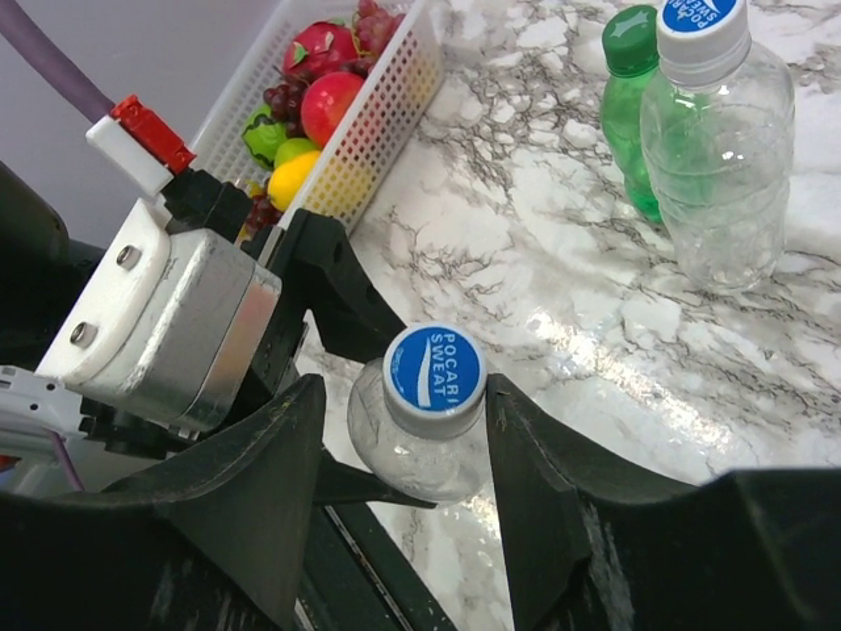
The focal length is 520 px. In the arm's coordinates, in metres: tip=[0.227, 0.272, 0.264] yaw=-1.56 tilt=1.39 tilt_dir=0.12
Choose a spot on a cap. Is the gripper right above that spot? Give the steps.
Cap: pixel (702, 33)
Going straight down, the gripper lands at: (613, 498)
Error right in the image ≈ 0.105 m
Error up in the image ≈ 0.123 m
Image right, in the arm's axes = (cos(yaw), sin(yaw)) = (cos(-1.56), sin(-1.56)) = (0.011, -1.000)
Image up, in the arm's axes = (-sin(yaw), cos(yaw)) = (1.000, 0.011)
Move = error right × image right + error up × image up = 0.105 × (0.011, -1.000) + 0.123 × (1.000, 0.011) = (0.124, -0.104) m
New position = tip + move = (0.227, 0.272) + (0.124, -0.104) = (0.351, 0.168) m
Distance to move = √(0.124² + (-0.104)²) = 0.162 m
Lined up (within 0.02 m)? 0.162 ≥ 0.02, so no
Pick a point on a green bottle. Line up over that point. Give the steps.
Green bottle: pixel (628, 36)
Going straight down, the gripper lands at: (613, 498)
Error right in the image ≈ 0.084 m
Error up in the image ≈ 0.198 m
Image right, in the arm's axes = (cos(yaw), sin(yaw)) = (cos(-1.56), sin(-1.56)) = (0.011, -1.000)
Image up, in the arm's axes = (-sin(yaw), cos(yaw)) = (1.000, 0.011)
Move = error right × image right + error up × image up = 0.084 × (0.011, -1.000) + 0.198 × (1.000, 0.011) = (0.199, -0.082) m
New position = tip + move = (0.227, 0.272) + (0.199, -0.082) = (0.426, 0.190) m
Distance to move = √(0.199² + (-0.082)²) = 0.215 m
Lined up before the move (within 0.02 m)? 0.215 ≥ 0.02, so no
